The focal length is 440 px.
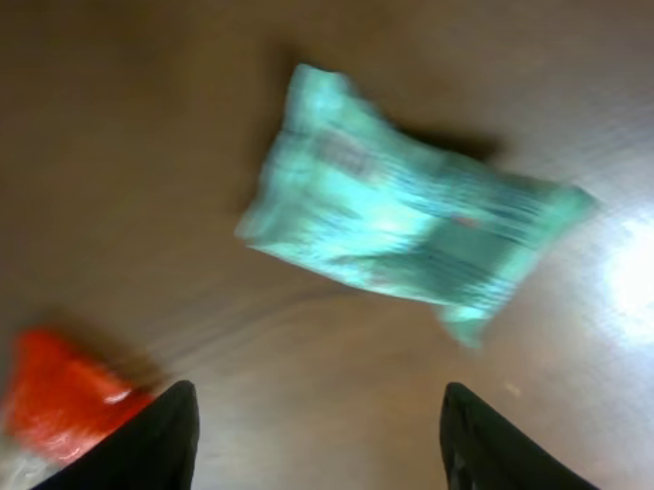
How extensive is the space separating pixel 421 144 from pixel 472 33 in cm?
5.0

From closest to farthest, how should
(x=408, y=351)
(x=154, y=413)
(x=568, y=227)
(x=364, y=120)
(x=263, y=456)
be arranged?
1. (x=154, y=413)
2. (x=364, y=120)
3. (x=568, y=227)
4. (x=408, y=351)
5. (x=263, y=456)

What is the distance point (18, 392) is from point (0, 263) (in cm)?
8.3

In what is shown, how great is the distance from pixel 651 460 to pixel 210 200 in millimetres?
300

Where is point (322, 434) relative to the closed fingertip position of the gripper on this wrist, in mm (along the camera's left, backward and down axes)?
(1, -197, 91)

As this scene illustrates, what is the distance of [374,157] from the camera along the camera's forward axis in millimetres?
183

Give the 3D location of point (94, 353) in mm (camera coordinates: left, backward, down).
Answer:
(153, -287, 71)

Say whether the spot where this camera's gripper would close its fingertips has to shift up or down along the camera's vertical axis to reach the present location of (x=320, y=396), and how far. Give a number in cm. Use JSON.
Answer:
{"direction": "down", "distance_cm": 6.1}

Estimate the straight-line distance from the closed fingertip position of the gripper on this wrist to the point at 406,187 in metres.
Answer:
0.110

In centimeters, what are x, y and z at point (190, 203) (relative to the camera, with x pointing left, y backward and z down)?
(7.3, -23.3, -2.2)

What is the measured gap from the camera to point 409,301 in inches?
9.52

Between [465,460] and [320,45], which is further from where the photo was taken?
[320,45]

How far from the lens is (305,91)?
0.639 ft

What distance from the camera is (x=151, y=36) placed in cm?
20.0

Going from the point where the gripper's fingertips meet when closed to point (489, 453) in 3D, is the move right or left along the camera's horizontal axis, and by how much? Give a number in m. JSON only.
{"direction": "right", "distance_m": 0.028}

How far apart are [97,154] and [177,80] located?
6.2 cm

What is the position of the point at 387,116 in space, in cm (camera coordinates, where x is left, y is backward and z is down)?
(-2.8, -20.3, -5.9)

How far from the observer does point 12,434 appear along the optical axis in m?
0.291

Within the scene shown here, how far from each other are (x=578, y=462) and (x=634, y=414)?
4.7 cm

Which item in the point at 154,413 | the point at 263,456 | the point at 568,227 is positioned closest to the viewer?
the point at 154,413

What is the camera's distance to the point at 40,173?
23.7cm

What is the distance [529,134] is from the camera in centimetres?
19.9

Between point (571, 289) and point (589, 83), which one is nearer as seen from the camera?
point (589, 83)

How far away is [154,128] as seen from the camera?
0.219 meters

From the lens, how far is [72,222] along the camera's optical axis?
0.811 feet

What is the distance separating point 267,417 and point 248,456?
4.3cm

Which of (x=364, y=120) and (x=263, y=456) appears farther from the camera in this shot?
(x=263, y=456)
